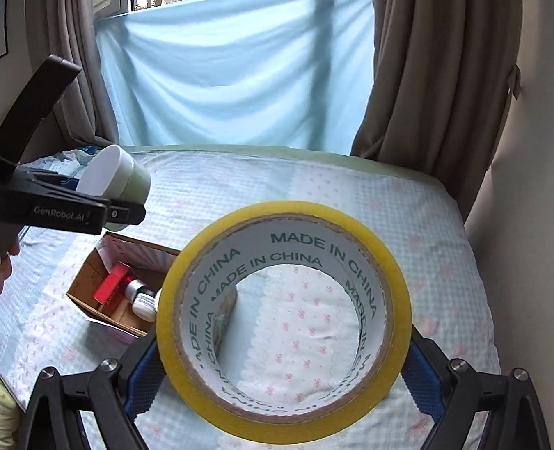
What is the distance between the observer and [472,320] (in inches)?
14.71

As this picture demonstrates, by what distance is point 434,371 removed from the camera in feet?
0.205

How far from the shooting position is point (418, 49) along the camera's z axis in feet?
1.553

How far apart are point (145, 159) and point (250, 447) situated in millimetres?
923

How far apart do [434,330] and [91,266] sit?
2.262 feet

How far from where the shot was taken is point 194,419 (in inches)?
11.40

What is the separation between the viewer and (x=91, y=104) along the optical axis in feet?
2.848

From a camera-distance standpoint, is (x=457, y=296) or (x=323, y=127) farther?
(x=323, y=127)

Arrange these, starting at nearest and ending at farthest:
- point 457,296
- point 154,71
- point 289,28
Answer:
1. point 457,296
2. point 289,28
3. point 154,71

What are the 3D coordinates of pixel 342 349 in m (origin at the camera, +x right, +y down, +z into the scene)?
(0.110, 0.207, 0.376)

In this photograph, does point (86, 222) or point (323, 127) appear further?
point (323, 127)

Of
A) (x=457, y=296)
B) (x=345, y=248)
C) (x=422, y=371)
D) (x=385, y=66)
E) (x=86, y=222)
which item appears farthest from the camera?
(x=385, y=66)

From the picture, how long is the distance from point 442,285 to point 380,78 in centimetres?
57.9

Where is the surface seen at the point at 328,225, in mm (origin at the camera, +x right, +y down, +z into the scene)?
(21, 0, 102)

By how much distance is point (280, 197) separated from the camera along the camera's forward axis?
0.647 metres

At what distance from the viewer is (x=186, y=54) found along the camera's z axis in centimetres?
82.7

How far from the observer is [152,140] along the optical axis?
3.845 ft

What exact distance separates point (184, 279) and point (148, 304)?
373 mm

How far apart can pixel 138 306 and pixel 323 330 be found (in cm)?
33.5

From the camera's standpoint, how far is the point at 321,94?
86.4 cm

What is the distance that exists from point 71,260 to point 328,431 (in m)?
0.736

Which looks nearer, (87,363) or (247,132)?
(87,363)

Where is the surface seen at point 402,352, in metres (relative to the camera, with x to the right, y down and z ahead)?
(0.046, 0.046, 0.075)
